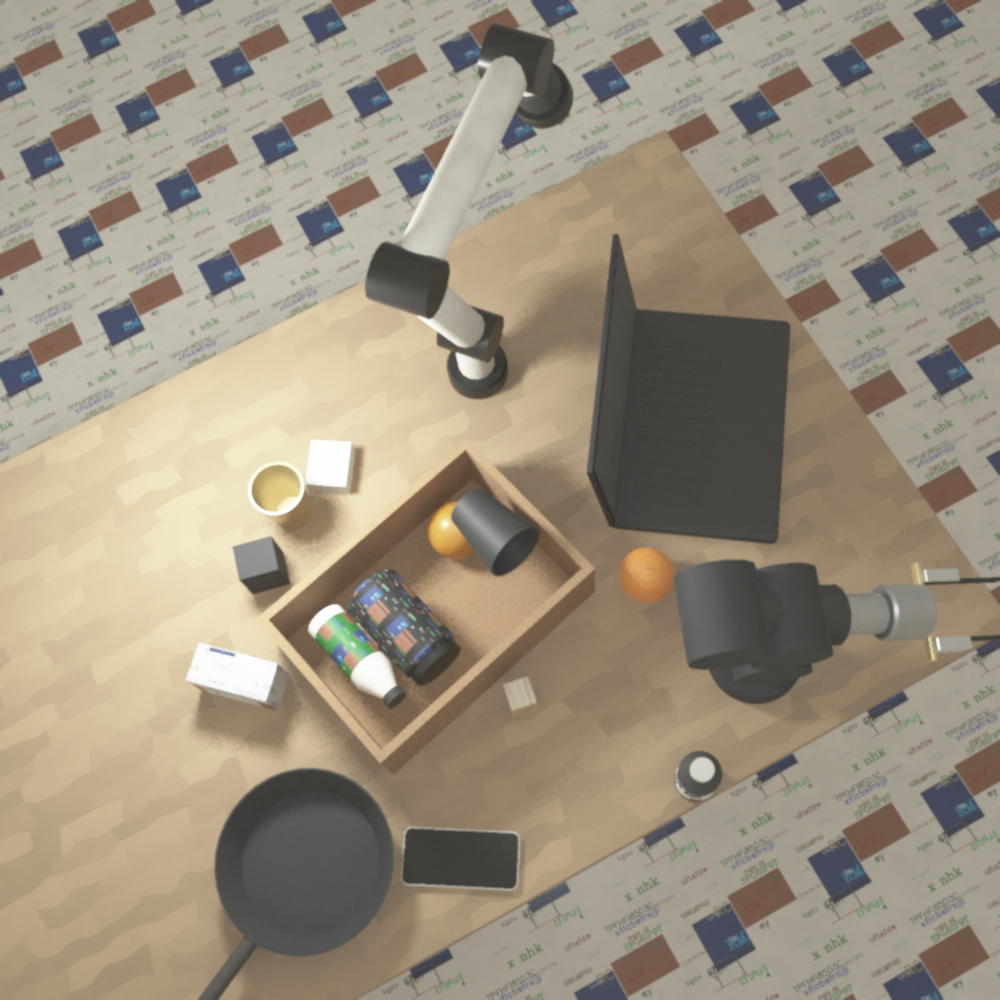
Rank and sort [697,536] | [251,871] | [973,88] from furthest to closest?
[973,88] → [697,536] → [251,871]

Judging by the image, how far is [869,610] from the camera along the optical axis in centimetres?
157.1

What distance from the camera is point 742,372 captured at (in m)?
1.908

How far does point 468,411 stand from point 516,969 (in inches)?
39.52

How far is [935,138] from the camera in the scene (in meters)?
2.727

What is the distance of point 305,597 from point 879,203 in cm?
160.1

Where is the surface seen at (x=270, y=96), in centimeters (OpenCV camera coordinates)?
(-51.6, -90.8, 287.8)

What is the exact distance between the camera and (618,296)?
1779 millimetres

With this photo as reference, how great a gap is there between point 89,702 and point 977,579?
1226 millimetres

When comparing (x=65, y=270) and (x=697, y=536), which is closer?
(x=697, y=536)

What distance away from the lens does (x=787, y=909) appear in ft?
7.339

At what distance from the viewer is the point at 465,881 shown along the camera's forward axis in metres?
1.697

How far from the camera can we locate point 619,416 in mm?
1838

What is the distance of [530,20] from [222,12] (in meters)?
0.717

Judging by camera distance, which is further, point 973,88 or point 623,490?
point 973,88

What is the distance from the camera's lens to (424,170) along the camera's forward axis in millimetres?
2786

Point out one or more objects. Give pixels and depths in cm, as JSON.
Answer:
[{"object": "cup", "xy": [280, 494], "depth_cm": 188.2}, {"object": "box", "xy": [238, 676], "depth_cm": 174.3}]

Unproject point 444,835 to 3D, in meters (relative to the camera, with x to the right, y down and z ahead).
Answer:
(-0.075, 0.451, 1.719)
